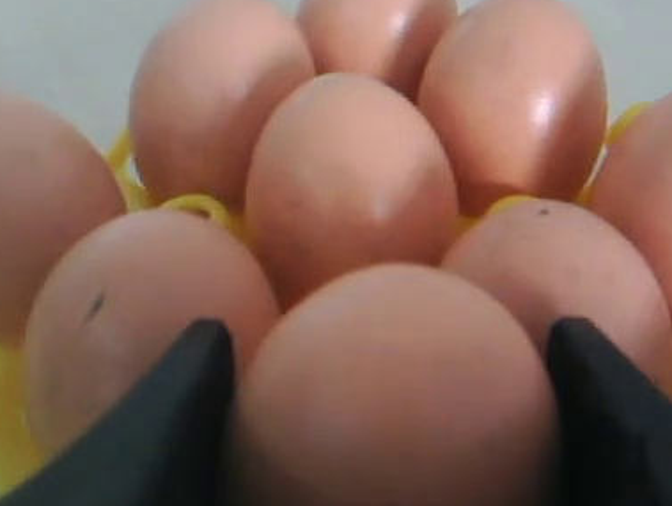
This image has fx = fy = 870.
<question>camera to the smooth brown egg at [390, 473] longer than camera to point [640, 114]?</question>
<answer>No</answer>
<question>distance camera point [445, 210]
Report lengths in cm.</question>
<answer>16.2 cm</answer>
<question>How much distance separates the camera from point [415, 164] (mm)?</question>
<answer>157 mm</answer>
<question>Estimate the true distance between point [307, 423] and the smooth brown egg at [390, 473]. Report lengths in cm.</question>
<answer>1.1 cm</answer>
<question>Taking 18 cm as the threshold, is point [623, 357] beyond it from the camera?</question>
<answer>No</answer>
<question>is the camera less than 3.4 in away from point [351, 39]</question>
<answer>No</answer>
